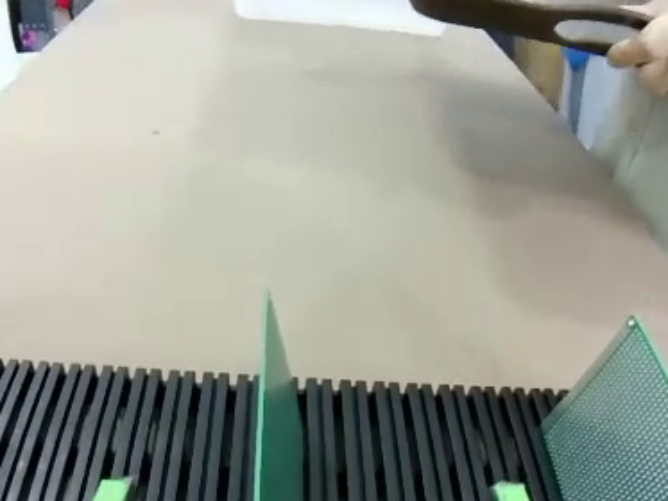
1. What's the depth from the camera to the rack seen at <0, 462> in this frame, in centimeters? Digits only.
23.5
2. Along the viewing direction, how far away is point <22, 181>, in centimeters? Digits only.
45.0
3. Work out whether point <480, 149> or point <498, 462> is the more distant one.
point <480, 149>
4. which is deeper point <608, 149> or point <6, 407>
point <608, 149>
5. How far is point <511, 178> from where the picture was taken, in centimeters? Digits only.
53.5
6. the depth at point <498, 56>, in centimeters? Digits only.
83.6
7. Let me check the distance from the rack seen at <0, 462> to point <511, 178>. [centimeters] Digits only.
44.5
